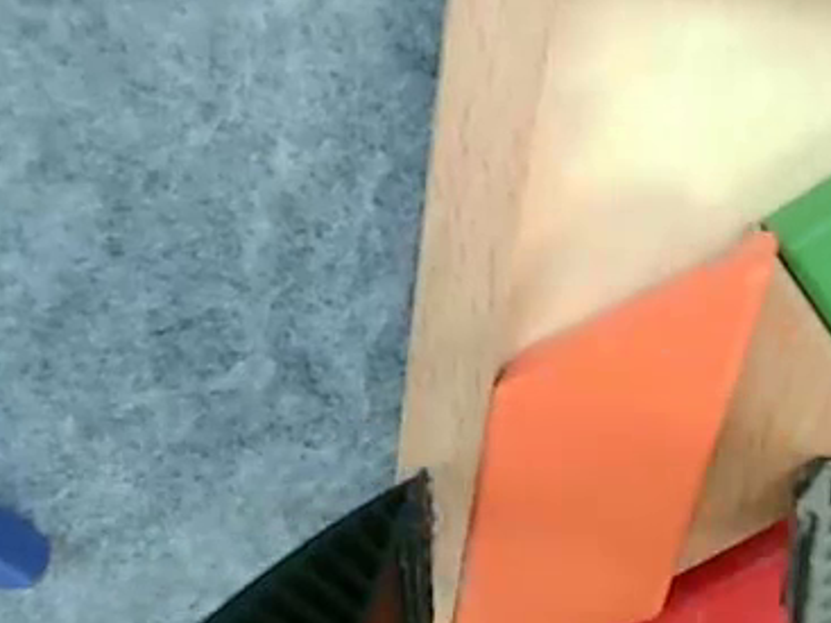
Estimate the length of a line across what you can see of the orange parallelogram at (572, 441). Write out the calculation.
Real size ≈ 2.8 cm
Opposite edges: (487, 414), (703, 484)
Size in pixels = √((703 - 487)² + (484 - 414)²) = 227 px
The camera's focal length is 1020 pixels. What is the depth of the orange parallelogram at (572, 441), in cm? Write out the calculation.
Depth = focal length · real size / size in pixels = 1020 · 2.8 / 227 = 12.6 cm
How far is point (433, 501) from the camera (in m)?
0.125
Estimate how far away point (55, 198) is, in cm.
11.1
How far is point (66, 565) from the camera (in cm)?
14.1
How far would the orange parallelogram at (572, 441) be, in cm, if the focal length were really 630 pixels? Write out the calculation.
Depth = focal length · real size / size in pixels = 630 · 2.8 / 227 = 7.8 cm
